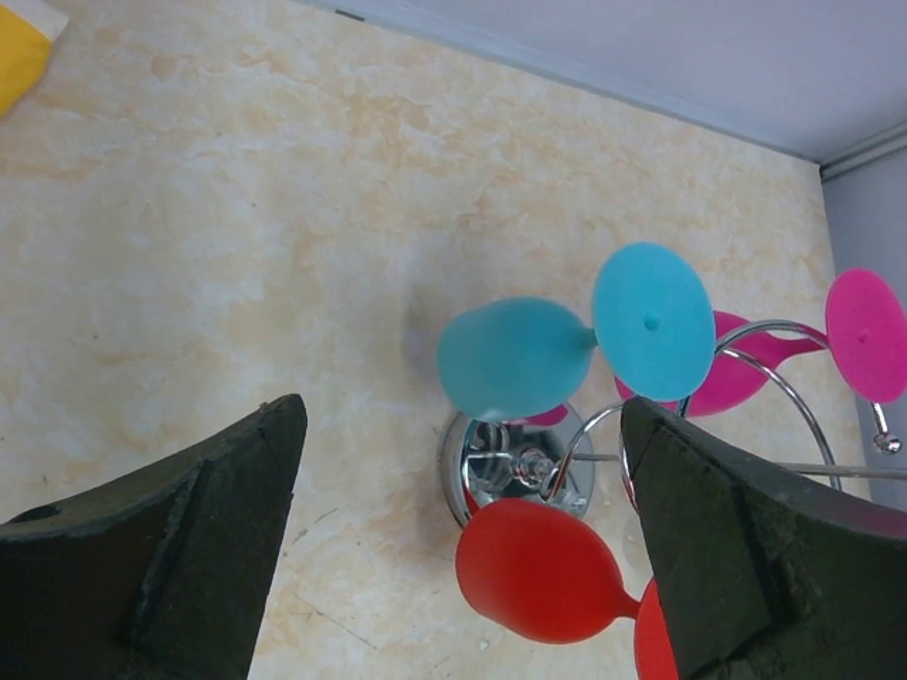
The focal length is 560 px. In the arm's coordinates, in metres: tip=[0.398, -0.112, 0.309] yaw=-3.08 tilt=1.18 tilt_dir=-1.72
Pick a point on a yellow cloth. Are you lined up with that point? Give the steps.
Yellow cloth: pixel (26, 41)
Going straight down, the gripper lands at: (292, 460)
Offset right in the image ≈ -0.185 m
Offset up in the image ≈ 0.245 m
Image right, in the arm's axes = (cos(yaw), sin(yaw)) = (cos(-3.08), sin(-3.08)) = (-0.998, -0.062)
Image up, in the arm's axes = (-sin(yaw), cos(yaw)) = (0.062, -0.998)
Move = offset right · image right + offset up · image up = -0.185 · (-0.998, -0.062) + 0.245 · (0.062, -0.998) = (0.200, -0.233) m
Target = tip + move = (0.398, -0.112) + (0.200, -0.233) = (0.598, -0.345) m
Length of the move = √(0.200² + (-0.233)²) = 0.307 m
Lined up (within 0.02 m)? 0.307 ≥ 0.02, so no
